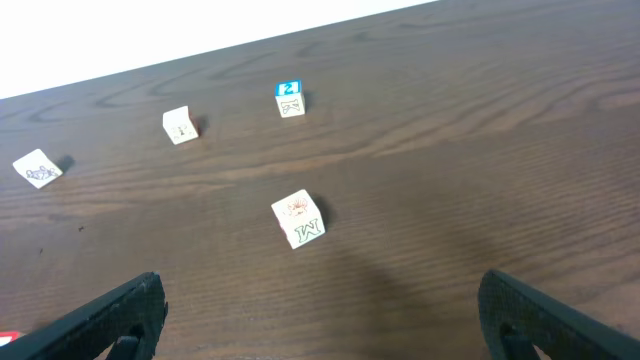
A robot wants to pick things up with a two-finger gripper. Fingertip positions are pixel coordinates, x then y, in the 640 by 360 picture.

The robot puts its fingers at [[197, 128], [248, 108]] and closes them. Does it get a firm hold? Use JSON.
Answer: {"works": false, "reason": "finger_hits_object"}

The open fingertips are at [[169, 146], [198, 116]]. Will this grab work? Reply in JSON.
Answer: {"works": true}

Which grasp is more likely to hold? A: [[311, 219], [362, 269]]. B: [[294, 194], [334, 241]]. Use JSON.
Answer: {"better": "B", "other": "finger_hits_object"}

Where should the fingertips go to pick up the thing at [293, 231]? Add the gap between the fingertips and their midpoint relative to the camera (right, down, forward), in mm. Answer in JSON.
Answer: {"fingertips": [[271, 238], [328, 209]], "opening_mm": 53, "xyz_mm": [-14, 38, 271]}

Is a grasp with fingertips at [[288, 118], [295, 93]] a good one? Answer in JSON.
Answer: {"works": true}

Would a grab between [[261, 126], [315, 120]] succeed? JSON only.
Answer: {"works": false, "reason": "misses"}

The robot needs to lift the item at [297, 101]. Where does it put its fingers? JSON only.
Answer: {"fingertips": [[266, 106], [320, 104]]}

